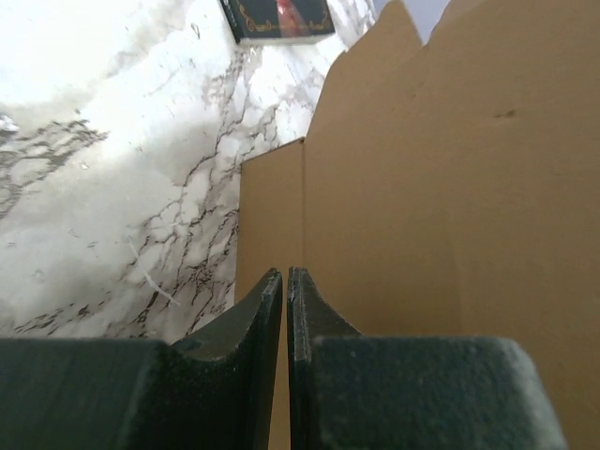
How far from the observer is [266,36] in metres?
0.274

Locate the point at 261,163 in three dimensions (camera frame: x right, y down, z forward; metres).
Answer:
(-0.026, -0.041, 0.226)

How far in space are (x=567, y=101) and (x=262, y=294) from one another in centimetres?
9.7

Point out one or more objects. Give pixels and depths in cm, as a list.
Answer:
- cardboard (430, 187): 12.2 cm

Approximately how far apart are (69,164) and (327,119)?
120 millimetres

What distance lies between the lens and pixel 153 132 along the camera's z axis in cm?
18.7

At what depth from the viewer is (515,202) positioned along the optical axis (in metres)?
0.098

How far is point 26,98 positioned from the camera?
140 mm

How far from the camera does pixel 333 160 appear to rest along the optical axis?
0.578 ft

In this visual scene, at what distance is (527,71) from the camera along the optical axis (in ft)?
0.336

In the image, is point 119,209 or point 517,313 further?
point 119,209

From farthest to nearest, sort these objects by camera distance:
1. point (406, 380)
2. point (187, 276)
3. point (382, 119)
point (187, 276) → point (382, 119) → point (406, 380)

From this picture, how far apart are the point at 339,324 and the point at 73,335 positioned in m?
0.113

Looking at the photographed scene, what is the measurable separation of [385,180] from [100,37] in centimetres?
14.8

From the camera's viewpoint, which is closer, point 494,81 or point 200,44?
point 494,81

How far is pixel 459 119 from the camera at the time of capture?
117mm

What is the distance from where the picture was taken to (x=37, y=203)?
137mm

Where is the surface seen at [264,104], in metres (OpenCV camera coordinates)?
(-0.029, -0.094, 0.275)
